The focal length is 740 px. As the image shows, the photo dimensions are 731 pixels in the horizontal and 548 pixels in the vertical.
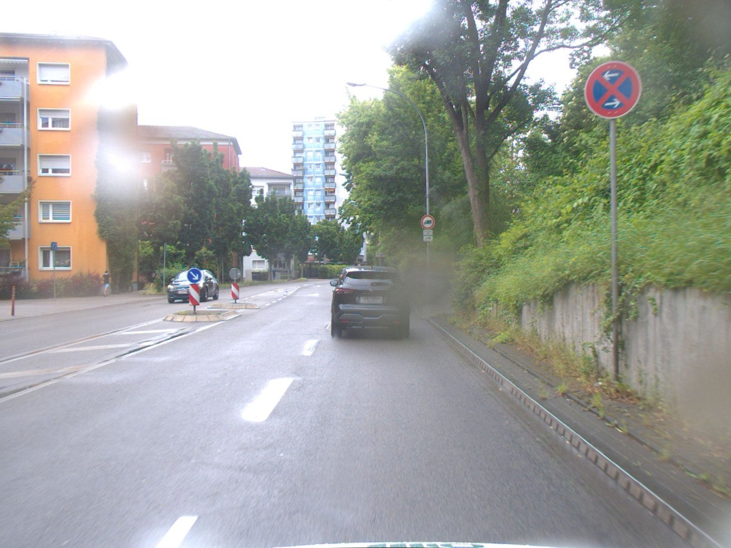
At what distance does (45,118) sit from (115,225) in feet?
25.5

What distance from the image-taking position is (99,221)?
4723 cm

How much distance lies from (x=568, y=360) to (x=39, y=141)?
44492 millimetres

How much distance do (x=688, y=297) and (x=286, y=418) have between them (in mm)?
4071

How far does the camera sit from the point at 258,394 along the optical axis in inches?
355

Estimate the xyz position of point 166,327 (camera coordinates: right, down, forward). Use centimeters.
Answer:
(-504, 129, 1888)

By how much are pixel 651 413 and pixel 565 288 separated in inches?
155

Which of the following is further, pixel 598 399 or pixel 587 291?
pixel 587 291

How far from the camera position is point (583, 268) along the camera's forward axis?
946 centimetres

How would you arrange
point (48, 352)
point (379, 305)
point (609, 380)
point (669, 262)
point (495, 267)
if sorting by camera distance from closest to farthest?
point (669, 262) → point (609, 380) → point (48, 352) → point (379, 305) → point (495, 267)

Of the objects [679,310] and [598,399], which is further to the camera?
[598,399]

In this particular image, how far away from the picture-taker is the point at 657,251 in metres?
7.12

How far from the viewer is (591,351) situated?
9.11 meters

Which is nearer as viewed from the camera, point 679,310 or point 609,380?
point 679,310

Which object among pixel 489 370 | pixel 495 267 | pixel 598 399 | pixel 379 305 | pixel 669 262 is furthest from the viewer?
pixel 495 267

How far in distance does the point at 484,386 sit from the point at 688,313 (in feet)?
11.5

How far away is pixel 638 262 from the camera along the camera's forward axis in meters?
7.87

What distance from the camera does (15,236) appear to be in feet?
150

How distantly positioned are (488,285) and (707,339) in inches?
436

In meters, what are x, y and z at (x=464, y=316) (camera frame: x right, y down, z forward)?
(2.47, 1.02, 18.28)

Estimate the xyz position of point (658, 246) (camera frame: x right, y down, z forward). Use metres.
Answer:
(2.93, -0.26, 7.29)

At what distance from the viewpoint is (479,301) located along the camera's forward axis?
728 inches

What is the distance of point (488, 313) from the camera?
57.1 feet
